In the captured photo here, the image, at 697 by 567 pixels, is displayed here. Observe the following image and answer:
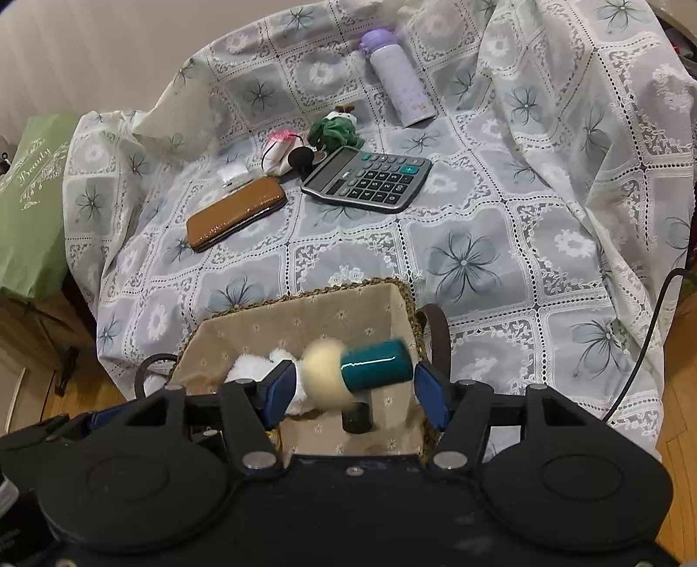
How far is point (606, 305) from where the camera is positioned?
0.242m

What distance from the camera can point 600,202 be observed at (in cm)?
24.7

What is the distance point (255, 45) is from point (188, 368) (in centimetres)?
54.7

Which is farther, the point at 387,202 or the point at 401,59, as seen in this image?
the point at 401,59

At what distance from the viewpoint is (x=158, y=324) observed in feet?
1.136

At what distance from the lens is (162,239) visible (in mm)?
458

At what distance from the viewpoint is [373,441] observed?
271 millimetres

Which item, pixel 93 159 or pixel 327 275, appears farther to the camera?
pixel 93 159

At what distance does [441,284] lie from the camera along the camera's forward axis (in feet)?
0.973

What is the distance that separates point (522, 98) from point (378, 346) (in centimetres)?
44.5

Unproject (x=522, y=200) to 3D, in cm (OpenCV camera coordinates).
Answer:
(17.7, -9.4, 30.9)

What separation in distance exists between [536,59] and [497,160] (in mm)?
166

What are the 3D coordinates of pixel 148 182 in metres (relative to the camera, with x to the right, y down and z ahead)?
(-0.455, -0.231, 0.577)

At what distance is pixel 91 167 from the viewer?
1.422ft

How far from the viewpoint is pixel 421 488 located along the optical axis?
49 millimetres

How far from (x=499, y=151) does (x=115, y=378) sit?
643 mm

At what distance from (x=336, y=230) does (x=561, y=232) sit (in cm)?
24.2

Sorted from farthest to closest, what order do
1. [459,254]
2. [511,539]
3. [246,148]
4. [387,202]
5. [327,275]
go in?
1. [246,148]
2. [387,202]
3. [327,275]
4. [459,254]
5. [511,539]

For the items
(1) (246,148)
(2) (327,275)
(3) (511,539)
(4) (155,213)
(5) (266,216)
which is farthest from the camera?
(1) (246,148)

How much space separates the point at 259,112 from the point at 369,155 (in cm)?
27.5

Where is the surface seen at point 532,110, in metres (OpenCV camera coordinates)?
(0.247, -0.250, 0.361)

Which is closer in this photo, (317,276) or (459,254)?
(459,254)

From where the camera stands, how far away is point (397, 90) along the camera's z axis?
0.467 m
